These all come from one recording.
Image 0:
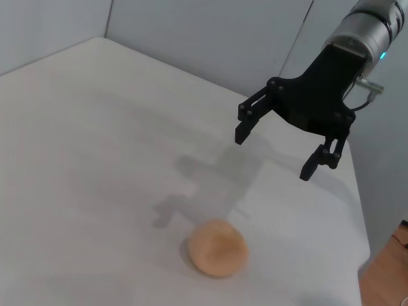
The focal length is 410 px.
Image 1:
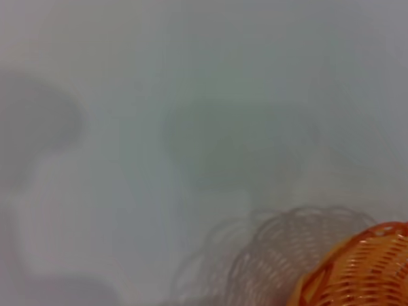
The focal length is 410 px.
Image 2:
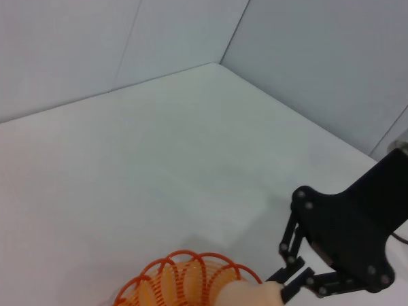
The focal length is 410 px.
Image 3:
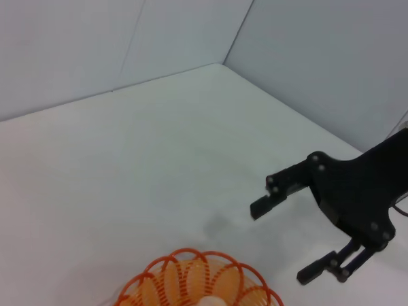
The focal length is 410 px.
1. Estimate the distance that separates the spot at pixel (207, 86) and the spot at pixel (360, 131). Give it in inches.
about 13.1 inches
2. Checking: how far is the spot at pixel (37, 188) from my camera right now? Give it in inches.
about 16.6 inches
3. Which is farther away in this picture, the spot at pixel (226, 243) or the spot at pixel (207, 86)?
the spot at pixel (207, 86)
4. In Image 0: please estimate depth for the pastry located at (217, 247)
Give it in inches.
about 18.0 inches
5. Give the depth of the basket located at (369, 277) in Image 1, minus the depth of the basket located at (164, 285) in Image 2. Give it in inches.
-4.3 inches
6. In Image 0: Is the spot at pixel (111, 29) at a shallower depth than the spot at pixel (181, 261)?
no
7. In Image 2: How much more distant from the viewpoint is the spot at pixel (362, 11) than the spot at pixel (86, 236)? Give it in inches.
about 14.9 inches
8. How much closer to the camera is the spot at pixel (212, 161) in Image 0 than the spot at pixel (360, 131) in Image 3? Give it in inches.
9.7 inches
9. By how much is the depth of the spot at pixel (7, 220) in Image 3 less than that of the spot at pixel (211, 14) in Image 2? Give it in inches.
14.8 inches
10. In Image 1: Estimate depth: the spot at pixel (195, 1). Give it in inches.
about 9.9 inches
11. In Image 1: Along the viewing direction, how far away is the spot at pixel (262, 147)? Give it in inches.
about 10.0 inches
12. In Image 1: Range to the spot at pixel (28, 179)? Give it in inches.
about 6.9 inches
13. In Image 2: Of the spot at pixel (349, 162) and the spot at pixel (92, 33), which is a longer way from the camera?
the spot at pixel (349, 162)
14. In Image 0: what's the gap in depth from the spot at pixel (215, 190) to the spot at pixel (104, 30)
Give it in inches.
about 13.0 inches
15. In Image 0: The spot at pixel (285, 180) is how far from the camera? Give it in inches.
about 25.7 inches
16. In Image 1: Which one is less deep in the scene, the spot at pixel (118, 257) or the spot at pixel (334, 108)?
the spot at pixel (118, 257)
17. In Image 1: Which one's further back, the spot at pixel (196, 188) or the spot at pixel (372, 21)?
the spot at pixel (372, 21)
